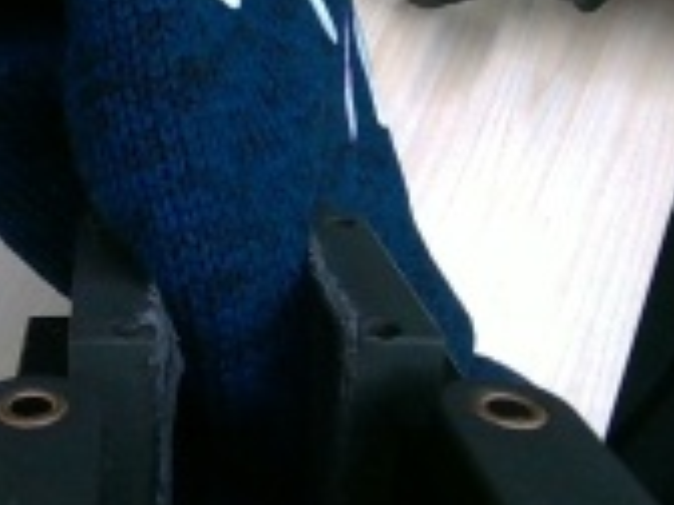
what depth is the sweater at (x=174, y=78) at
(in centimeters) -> 8.7
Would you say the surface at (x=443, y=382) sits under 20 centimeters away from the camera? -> yes
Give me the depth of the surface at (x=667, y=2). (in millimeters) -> 414
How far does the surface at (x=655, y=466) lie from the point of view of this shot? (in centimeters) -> 45.0
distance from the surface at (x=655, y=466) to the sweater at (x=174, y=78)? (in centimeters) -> 41.4
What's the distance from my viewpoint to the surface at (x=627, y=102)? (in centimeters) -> 39.0
